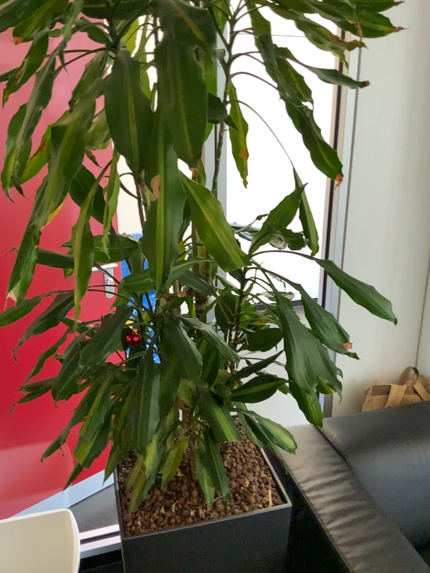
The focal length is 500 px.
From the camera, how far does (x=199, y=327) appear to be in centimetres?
103

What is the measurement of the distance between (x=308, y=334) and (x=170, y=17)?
606 mm

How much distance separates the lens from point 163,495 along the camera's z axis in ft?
3.82

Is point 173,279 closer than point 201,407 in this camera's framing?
Yes

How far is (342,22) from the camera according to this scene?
797 millimetres

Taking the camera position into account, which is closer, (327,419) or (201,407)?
(201,407)

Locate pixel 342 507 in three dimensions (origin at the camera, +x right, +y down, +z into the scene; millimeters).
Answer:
(322, 562, 1287)

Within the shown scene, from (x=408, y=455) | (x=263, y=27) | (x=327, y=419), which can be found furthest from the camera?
(x=327, y=419)

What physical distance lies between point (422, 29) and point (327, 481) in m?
1.43

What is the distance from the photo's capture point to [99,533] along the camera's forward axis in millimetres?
1886

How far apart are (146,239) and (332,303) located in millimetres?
1185

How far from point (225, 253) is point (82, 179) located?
0.84 ft

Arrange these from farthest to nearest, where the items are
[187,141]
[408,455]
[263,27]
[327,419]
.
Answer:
1. [327,419]
2. [408,455]
3. [263,27]
4. [187,141]

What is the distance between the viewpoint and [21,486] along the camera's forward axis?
2005mm

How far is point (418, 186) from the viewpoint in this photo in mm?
1791

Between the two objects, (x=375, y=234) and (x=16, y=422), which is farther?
(x=16, y=422)

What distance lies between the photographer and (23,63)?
2.94 feet

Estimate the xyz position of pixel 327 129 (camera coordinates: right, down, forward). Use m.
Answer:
(0.40, -0.56, 1.78)

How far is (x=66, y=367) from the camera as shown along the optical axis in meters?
0.95

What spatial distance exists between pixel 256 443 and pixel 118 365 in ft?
1.09

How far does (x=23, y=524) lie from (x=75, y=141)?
1514 mm

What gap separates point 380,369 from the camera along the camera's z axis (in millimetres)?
1987

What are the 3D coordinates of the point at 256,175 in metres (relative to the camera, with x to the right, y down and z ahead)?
(0.33, -0.89, 4.00)
